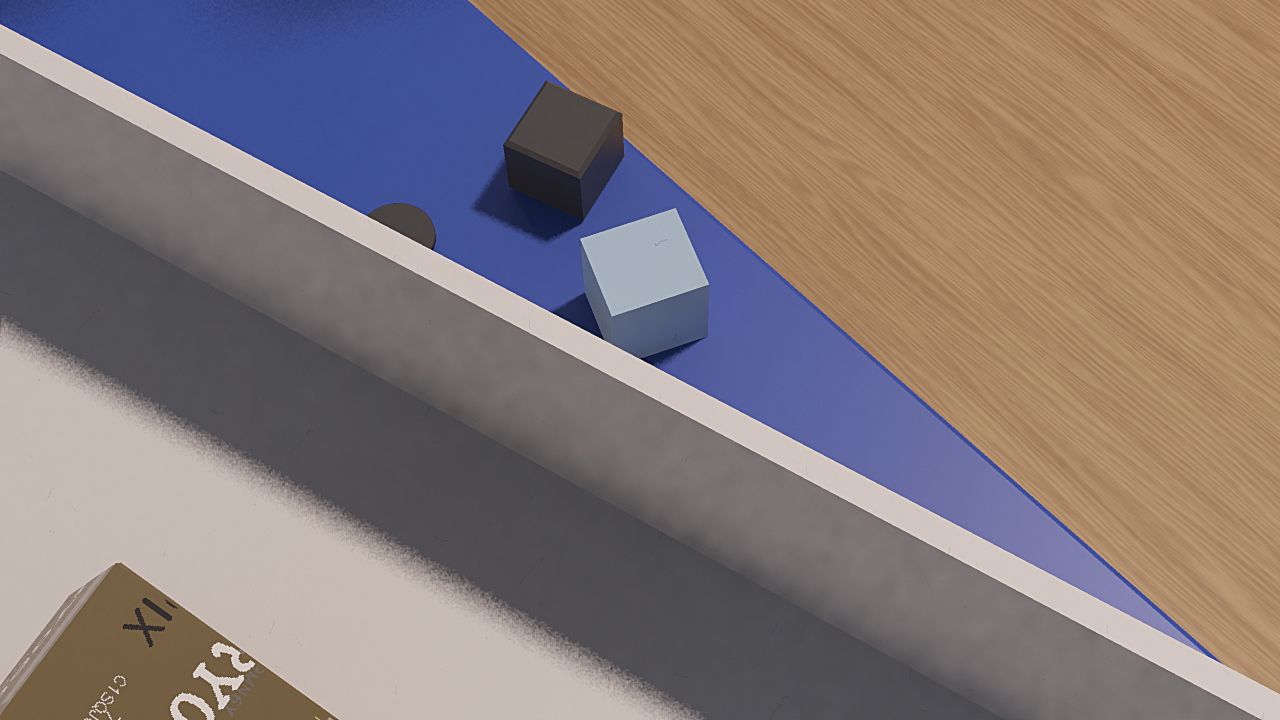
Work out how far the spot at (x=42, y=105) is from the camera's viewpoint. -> 471 mm or so.
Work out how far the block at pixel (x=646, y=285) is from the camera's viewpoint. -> 484 mm or so.
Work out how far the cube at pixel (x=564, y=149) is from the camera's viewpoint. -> 507 mm or so.
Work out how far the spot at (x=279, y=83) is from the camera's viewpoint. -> 546 mm or so.
